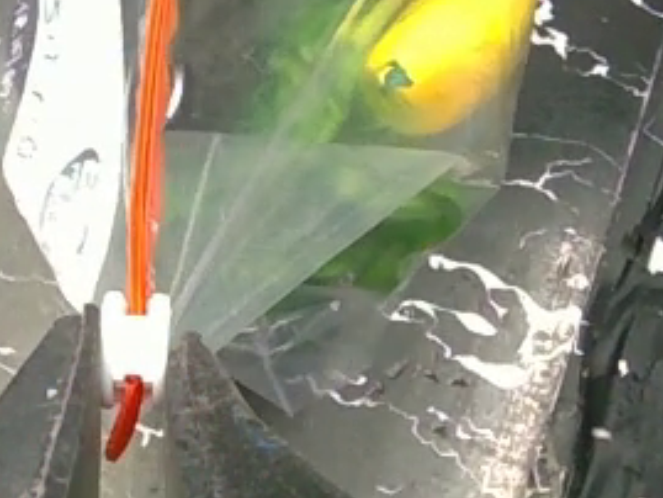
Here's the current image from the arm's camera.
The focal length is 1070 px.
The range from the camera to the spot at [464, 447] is 39.4 centimeters.
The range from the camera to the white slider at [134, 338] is 13.7 centimeters.
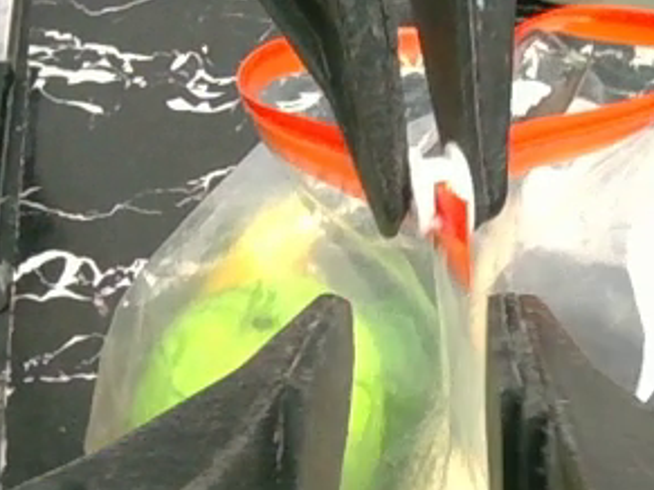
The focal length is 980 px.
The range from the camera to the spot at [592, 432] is 8.7 centimeters.
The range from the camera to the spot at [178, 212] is 47.6 centimeters.
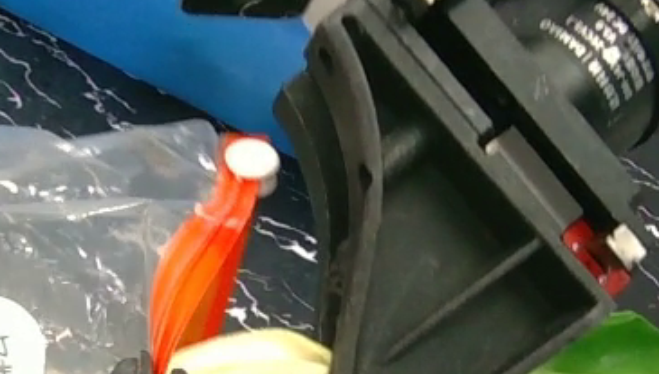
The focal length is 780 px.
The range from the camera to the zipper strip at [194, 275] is 16.5 centimeters.
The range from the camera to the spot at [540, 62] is 22.0 centimeters.
